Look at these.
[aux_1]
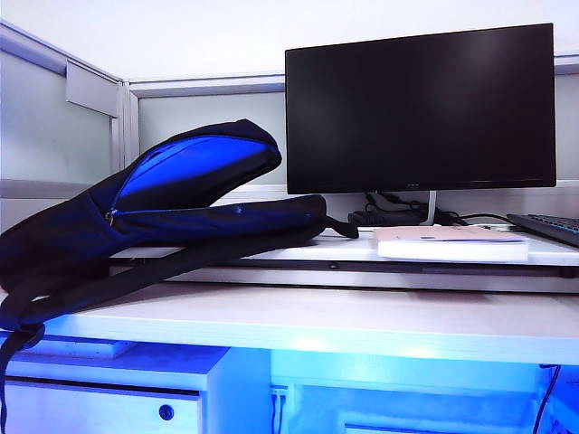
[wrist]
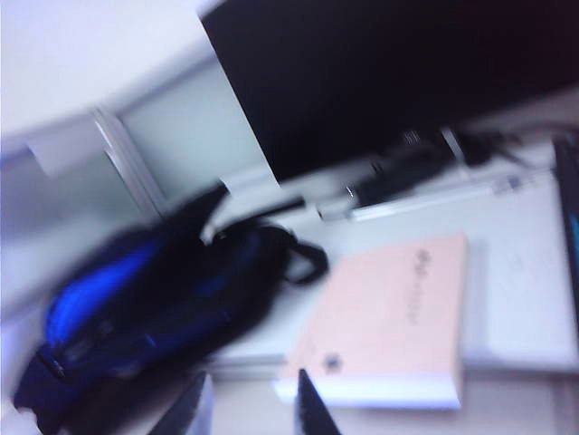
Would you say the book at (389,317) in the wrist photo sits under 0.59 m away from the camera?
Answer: Yes.
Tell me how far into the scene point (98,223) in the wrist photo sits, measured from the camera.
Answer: Approx. 0.975 m.
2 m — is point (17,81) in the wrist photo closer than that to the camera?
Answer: Yes.
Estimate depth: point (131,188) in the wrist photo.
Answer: Approx. 1.056 m.
